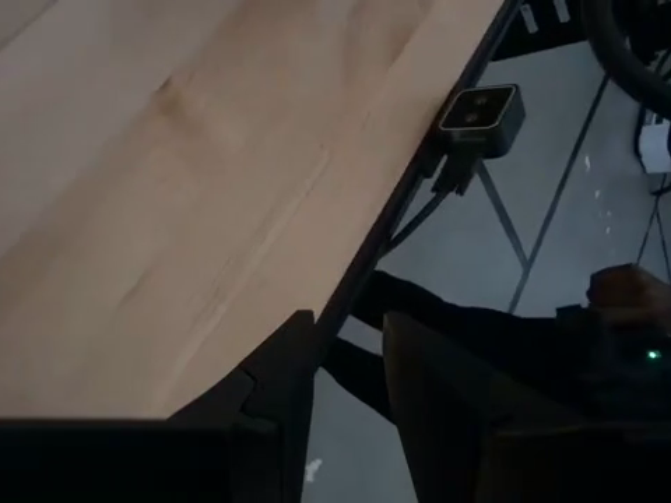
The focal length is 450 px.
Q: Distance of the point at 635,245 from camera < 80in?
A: nope
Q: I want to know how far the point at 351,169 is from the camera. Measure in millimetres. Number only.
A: 290
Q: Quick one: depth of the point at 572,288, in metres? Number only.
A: 3.117
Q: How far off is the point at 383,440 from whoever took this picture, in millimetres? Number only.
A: 1606
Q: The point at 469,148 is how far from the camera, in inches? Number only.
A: 12.3
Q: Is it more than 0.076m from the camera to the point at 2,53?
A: yep
